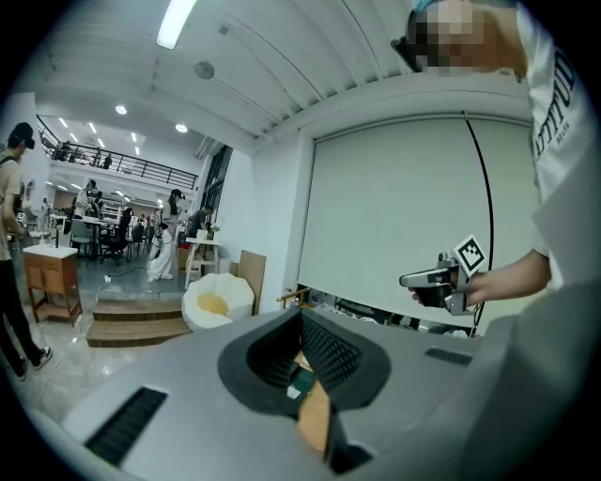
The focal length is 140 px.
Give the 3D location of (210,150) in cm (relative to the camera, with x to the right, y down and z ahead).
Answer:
(-373.1, -364.2, 477.1)

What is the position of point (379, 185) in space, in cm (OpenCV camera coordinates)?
(72.6, -48.4, 116.0)

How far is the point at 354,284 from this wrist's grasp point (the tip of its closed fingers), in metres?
1.270

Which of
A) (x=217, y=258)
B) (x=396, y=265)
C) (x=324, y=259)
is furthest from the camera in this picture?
(x=217, y=258)

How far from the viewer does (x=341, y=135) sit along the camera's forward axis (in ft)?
4.768

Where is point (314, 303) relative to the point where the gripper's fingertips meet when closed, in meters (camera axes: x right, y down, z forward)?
(0.186, 0.893, 1.816)

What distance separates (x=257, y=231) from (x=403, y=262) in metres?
1.700

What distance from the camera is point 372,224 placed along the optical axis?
1183 mm

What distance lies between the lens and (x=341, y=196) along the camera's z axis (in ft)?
4.592

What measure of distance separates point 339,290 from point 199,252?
2.349m

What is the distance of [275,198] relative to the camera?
1730 millimetres

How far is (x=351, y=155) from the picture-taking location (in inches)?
53.45

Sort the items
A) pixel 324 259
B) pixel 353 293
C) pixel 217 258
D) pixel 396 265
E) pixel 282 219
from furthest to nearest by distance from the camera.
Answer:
pixel 217 258
pixel 282 219
pixel 324 259
pixel 353 293
pixel 396 265

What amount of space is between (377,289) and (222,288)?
6.079 feet

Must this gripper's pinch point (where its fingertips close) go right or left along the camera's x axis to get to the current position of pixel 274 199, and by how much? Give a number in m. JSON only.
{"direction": "left", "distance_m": 0.336}

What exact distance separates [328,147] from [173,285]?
3093 millimetres

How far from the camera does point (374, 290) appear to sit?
110.7 cm

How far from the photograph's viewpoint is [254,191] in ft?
6.886

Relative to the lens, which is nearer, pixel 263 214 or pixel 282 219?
pixel 282 219

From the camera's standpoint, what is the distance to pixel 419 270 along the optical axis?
90.1cm

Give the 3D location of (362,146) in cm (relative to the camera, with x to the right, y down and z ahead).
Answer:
(66.1, -97.9, 128.1)

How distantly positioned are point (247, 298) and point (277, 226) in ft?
3.150

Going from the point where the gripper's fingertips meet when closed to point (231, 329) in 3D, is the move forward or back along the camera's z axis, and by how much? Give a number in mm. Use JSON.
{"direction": "back", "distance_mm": 40}

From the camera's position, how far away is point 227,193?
9.243 ft

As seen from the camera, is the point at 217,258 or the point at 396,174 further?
the point at 217,258

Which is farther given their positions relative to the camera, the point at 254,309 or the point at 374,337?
the point at 254,309

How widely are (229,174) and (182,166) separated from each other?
4.211 meters
